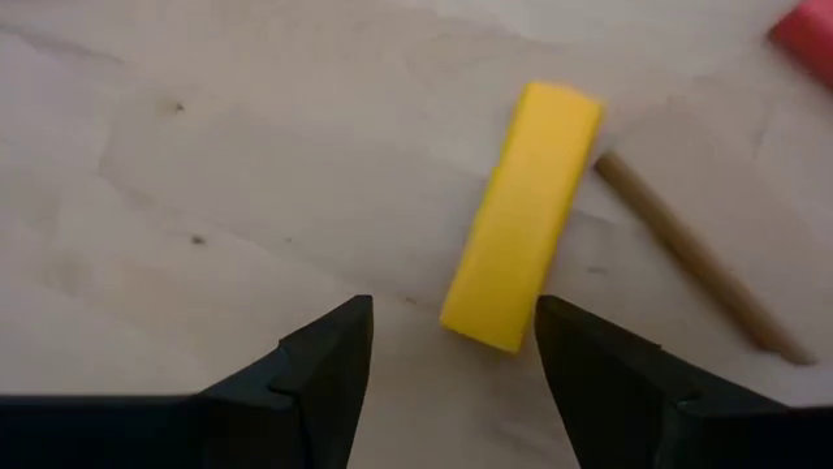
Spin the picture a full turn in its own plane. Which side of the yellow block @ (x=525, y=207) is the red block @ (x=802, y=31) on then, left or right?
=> right
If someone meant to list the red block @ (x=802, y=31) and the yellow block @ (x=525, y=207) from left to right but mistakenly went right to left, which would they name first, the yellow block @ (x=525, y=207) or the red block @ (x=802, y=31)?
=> the red block
